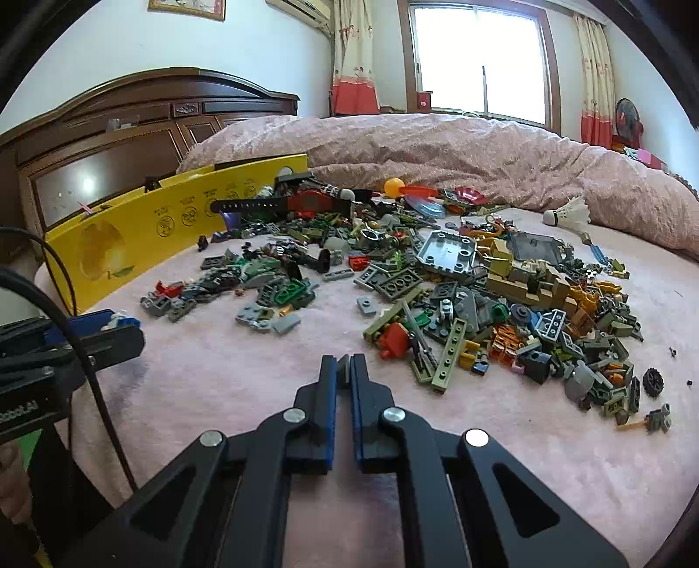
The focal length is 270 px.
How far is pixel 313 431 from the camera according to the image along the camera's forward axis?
72 millimetres

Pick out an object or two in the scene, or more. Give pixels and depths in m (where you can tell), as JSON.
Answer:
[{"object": "small black wheel", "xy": [652, 382]}, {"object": "white shuttlecock", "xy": [567, 214]}, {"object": "folded quilt", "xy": [437, 148], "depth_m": 0.485}]

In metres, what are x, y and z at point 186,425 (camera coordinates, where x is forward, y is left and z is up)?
(0.101, 0.074, -0.064)

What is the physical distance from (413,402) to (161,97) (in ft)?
4.724

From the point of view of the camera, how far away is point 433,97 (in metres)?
2.082

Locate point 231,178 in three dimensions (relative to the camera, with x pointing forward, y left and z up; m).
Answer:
(0.353, 0.165, 0.171)

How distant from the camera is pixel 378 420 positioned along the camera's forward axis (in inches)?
3.03

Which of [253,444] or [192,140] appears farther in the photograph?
[192,140]

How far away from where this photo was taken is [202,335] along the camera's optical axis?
0.519 feet

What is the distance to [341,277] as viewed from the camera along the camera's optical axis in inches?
8.14

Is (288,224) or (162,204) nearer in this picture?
(162,204)

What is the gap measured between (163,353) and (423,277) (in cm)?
19.2

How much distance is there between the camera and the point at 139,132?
700 mm

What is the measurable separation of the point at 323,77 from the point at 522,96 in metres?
2.013

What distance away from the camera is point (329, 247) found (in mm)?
233

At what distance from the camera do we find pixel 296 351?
0.471 ft

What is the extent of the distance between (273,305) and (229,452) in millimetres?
126

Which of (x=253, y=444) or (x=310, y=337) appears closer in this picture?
(x=253, y=444)
